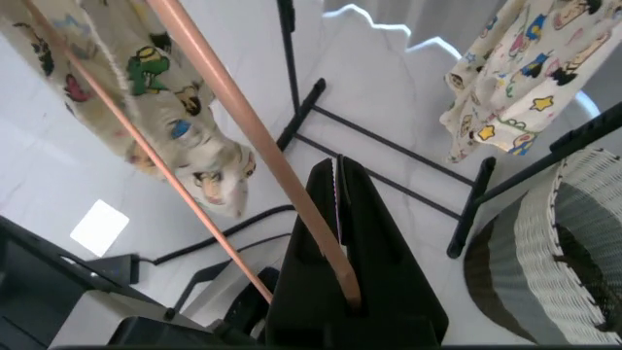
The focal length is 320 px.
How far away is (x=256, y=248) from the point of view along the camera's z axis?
0.86 m

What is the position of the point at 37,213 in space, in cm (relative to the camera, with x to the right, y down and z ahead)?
(-102.4, 14.6, 116.4)

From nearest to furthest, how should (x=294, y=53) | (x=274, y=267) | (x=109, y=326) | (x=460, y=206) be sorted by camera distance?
(x=109, y=326) → (x=274, y=267) → (x=460, y=206) → (x=294, y=53)

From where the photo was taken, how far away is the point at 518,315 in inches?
32.21

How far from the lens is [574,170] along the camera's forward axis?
800 millimetres

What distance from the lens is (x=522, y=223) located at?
0.75m

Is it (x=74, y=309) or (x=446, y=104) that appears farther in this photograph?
(x=446, y=104)

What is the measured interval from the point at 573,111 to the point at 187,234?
5.176ft

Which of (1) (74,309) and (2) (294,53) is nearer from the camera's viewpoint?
(1) (74,309)

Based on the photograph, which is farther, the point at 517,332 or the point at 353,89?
the point at 353,89

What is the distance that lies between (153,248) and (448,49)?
4.721 ft

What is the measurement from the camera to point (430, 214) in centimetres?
113.1

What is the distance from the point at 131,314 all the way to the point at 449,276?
1012 millimetres

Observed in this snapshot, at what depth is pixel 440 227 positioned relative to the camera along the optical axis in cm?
111.4

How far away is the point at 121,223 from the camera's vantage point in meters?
1.14

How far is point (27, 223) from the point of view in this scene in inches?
45.22

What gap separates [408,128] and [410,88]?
19.0cm

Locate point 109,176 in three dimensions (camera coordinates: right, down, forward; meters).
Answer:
(-0.778, 0.007, 1.211)

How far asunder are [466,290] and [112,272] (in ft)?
3.90

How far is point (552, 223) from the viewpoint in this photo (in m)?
0.64

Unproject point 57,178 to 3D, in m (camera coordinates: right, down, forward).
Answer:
(-0.984, 0.015, 1.211)

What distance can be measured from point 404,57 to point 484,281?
948 mm

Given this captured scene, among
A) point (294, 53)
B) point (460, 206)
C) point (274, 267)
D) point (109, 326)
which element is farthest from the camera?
point (294, 53)
